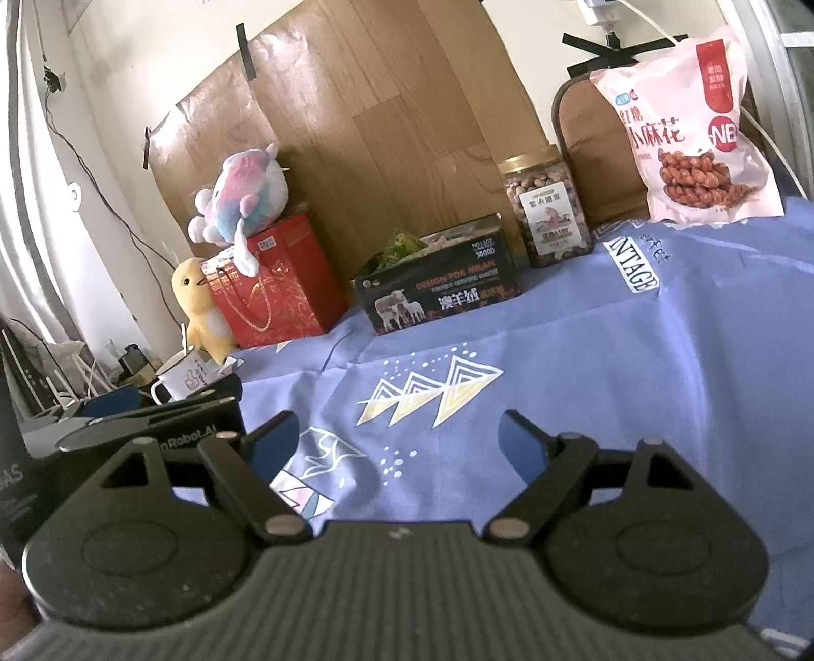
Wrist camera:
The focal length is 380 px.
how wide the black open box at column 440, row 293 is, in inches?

3.5

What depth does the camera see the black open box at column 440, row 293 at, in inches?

18.1

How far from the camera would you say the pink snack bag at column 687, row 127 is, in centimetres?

29.8

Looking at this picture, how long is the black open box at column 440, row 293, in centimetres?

19.9

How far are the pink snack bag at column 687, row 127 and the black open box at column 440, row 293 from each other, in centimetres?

37.9

